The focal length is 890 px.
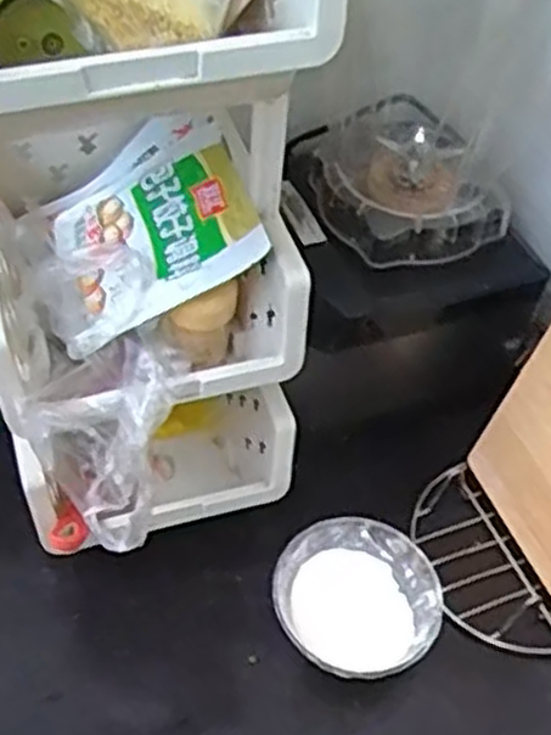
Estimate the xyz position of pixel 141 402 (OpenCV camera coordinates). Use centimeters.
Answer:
(-8.2, 2.1, 54.1)

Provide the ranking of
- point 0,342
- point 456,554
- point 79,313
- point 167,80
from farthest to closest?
point 456,554, point 79,313, point 0,342, point 167,80

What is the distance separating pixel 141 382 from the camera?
0.548 meters

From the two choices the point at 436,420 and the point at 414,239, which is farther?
the point at 436,420

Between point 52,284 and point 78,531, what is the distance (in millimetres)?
171

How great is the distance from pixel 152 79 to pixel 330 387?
389 mm

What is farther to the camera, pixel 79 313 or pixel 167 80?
pixel 79 313

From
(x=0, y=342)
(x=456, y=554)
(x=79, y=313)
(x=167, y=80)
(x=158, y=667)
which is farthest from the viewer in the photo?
(x=456, y=554)

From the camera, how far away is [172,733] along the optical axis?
2.072 ft

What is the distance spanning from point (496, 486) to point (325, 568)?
0.567ft

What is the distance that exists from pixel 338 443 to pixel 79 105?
448mm

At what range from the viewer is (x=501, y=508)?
2.470 feet

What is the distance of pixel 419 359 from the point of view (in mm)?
752

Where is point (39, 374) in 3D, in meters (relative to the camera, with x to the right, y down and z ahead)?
(-0.149, 0.004, 0.559)

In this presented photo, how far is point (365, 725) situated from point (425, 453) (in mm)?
250

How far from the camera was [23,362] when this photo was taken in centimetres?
55.6

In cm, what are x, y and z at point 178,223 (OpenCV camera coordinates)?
(-6.6, -9.7, 59.6)

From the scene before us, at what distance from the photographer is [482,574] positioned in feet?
2.373

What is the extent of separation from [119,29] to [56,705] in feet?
1.552

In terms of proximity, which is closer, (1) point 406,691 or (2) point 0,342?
(2) point 0,342

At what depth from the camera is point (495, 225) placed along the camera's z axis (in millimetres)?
721

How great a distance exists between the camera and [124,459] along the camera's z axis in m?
0.509

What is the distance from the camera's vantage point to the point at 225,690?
653mm
